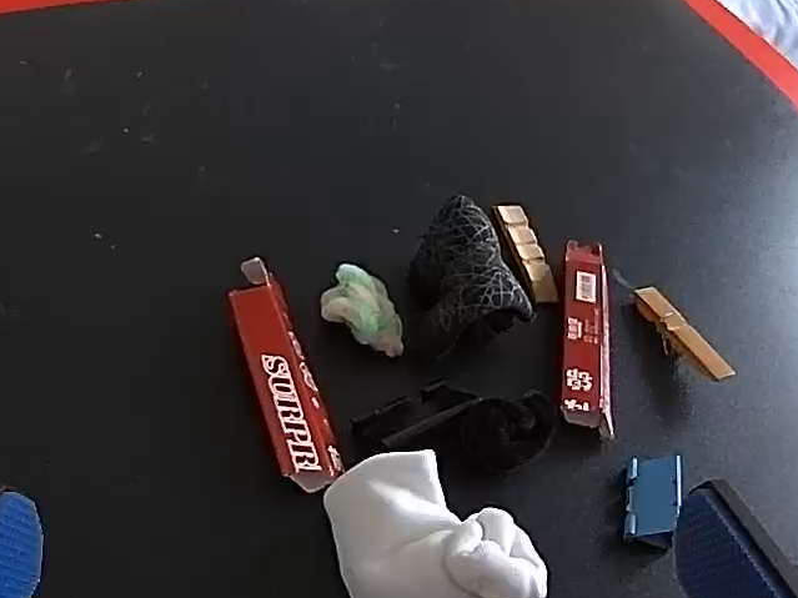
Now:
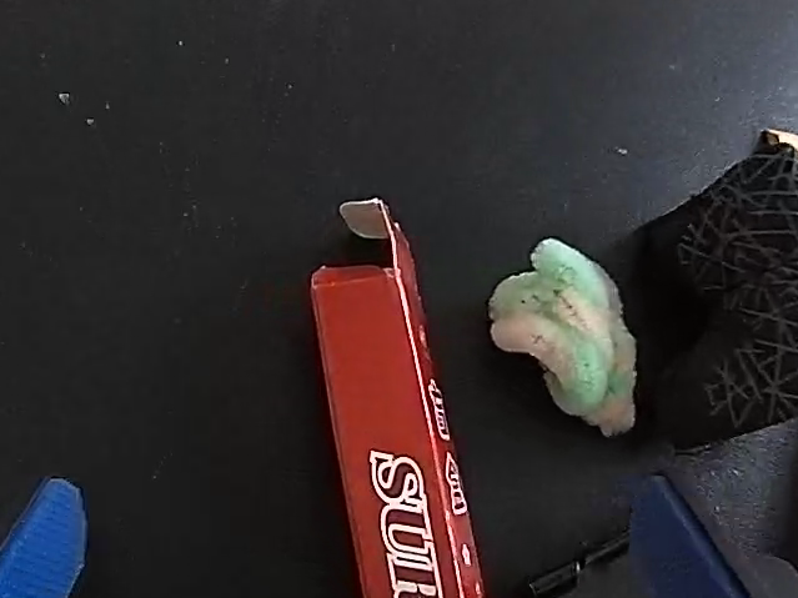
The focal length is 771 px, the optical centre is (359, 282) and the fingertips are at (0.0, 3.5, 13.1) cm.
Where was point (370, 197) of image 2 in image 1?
[254, 258]
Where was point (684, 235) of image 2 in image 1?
[420, 255]
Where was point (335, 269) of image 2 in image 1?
[240, 290]
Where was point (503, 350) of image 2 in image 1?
[328, 320]
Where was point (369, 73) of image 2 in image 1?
[254, 210]
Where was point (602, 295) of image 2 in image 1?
[371, 283]
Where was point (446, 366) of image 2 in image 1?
[303, 331]
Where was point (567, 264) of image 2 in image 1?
[352, 272]
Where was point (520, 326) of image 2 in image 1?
[331, 304]
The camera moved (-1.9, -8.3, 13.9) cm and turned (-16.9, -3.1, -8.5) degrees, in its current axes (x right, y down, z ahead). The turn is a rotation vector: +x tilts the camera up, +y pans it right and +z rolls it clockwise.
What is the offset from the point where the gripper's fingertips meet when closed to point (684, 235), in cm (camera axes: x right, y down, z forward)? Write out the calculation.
Match in image 1: (420, 255)
Lens distortion: large, but it has little effect on this depth
With the camera's turn undone = (420, 255) rotated by (16.9, 3.1, 8.5) degrees = (488, 31)
Parallax in y = 31 − 235 = -204 px
Pixels from centre = 31 − 282 = -251 px
Depth = (focal length × move down − pixels from centre × move ahead) ÷ parallax = (771 × (-8.3) − (-251) × 13.9) ÷ (-204) = (-6399.3 − (-3488.9)) ÷ (-204) = -2910.4 ÷ (-204) = 14.3 cm
Right of the camera ≈ 6.5 cm
Down from the camera ≈ -0.9 cm
Offset = (right, down, depth) − fingertips = (6.5, -0.9, 14.3) − (0.0, 3.5, 13.1) = (6.5, -4.4, 1.2) cm
Between the fingers? no
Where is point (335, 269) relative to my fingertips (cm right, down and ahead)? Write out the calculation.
Match in image 1: (240, 290)
Lens distortion: small
With the camera's turn undone = (240, 290) rotated by (16.9, 3.1, 8.5) degrees = (296, 42)
Parallax in y = 42 − 269 = -227 px
Pixels from centre = 42 − 282 = -240 px
Depth = (focal length × move down − pixels from centre × move ahead) ÷ parallax = (771 × (-8.3) − (-240) × 13.9) ÷ (-227) = (-6399.3 − (-3336)) ÷ (-227) = -3063.3 ÷ (-227) = 13.5 cm
Right of the camera = (x − centre x) × depth ÷ focal length = (335 − 359) × 13.5 ÷ 771 = -0.4 cm
Down from the camera = (y − centre y) × depth ÷ focal length = (269 − 282) × 13.5 ÷ 771 = -0.2 cm
Offset = (right, down, depth) − fingertips = (-0.4, -0.2, 13.5) − (0.0, 3.5, 13.1) = (-0.4, -3.7, 0.4) cm
Between the fingers? no
